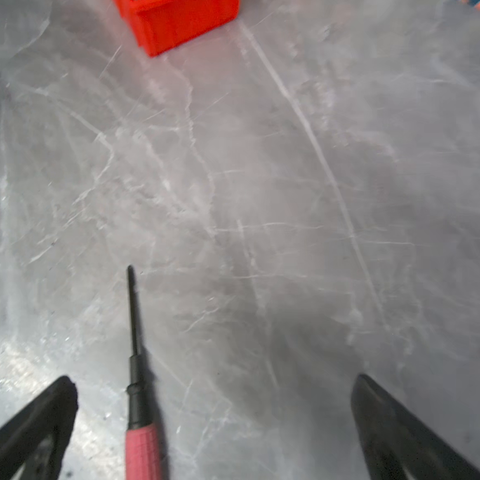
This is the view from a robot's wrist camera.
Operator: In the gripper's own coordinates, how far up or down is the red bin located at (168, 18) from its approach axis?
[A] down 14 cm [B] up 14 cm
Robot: B
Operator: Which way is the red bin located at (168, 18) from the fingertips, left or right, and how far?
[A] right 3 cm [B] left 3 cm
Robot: B
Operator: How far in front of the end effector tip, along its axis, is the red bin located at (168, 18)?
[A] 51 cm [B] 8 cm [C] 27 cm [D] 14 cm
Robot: C
